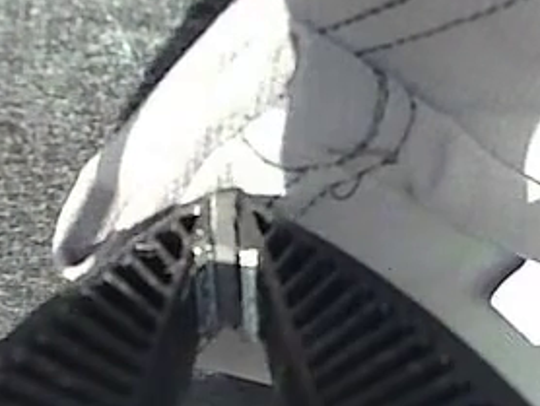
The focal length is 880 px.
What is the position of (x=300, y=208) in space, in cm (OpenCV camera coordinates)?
(0.5, 0.1, 13.3)

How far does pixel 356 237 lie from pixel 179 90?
38mm

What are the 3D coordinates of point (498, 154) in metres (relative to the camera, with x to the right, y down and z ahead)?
(0.034, -0.007, 0.130)

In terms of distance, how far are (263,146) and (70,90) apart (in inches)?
1.09

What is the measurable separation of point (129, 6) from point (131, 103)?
15 millimetres

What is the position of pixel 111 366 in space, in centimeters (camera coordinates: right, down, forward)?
(-1.7, 1.7, 9.9)

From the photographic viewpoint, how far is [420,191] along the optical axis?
0.439ft

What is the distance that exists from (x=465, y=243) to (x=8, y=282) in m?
0.07

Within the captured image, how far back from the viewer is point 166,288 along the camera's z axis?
0.369ft

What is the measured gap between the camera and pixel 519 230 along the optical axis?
0.454 feet

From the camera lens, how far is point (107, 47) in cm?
11.7

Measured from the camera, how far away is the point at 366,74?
0.12 m

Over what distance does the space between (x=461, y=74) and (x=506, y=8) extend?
0.039ft

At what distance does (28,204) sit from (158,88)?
31mm

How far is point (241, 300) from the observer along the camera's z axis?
0.12m

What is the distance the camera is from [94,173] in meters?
0.13

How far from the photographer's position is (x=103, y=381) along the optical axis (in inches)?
3.81

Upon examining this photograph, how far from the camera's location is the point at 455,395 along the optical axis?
0.308 ft
